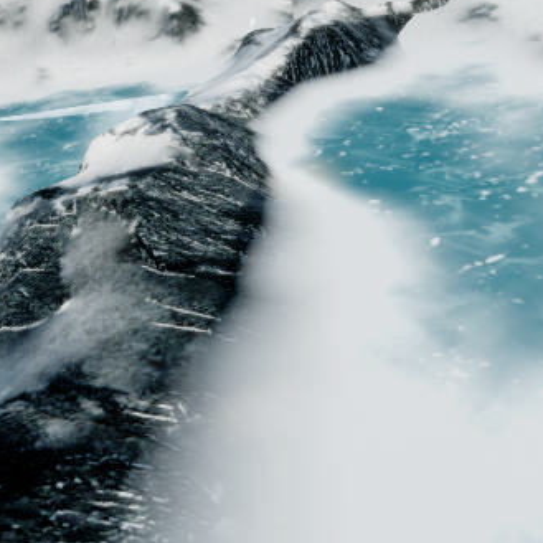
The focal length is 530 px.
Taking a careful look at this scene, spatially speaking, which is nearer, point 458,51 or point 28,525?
point 28,525

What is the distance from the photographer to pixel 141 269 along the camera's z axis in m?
1.56

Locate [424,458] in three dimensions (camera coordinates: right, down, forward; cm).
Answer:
(39, 47, 131)

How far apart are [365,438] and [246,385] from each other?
0.33 meters

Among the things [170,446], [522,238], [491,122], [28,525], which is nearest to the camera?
[28,525]

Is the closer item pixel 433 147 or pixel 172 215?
pixel 172 215

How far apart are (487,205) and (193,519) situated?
1767 mm

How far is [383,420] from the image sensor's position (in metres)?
1.38

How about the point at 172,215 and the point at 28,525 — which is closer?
the point at 28,525

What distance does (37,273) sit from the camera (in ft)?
5.40

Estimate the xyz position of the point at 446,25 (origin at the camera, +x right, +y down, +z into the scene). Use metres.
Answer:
(1.21, -1.69, 3.63)

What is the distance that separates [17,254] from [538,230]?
1926mm

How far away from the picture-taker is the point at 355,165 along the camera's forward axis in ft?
9.14

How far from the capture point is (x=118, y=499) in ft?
3.44

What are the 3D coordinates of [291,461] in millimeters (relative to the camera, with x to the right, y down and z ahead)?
(48, 449, 1240)

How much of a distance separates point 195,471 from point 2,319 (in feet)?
2.68

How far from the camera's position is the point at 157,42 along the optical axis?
13.7 ft

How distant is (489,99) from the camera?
286cm

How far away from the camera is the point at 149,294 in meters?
1.50

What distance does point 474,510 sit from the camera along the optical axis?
122cm

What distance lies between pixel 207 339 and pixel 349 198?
3.68 feet

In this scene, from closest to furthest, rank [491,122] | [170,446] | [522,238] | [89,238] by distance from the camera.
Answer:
[170,446] → [89,238] → [522,238] → [491,122]

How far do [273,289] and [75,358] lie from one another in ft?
1.94
